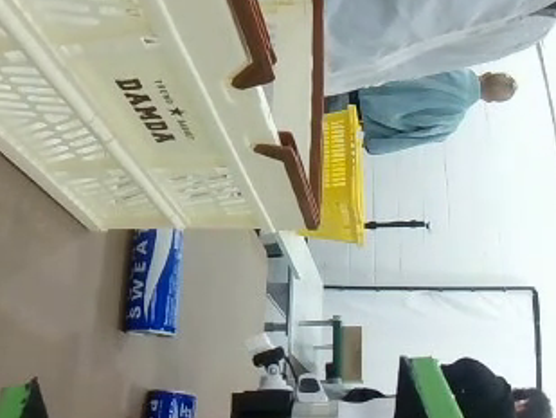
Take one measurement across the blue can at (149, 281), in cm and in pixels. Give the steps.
Real size ≈ 5.1 cm
Edges: (128, 280), (178, 283)
Size in pixels = √((178 − 128)² + (283 − 280)²) = 50 px
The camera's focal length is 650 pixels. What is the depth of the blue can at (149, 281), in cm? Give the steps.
Distance = focal length × real size / size in pixels = 650 × 5.1 / 50 = 66.3 cm
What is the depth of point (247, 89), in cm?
34.5
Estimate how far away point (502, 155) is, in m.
4.539
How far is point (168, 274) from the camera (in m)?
0.658
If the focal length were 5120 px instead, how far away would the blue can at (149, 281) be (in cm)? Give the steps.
Distance = focal length × real size / size in pixels = 5120 × 5.1 / 50 = 522.2 cm
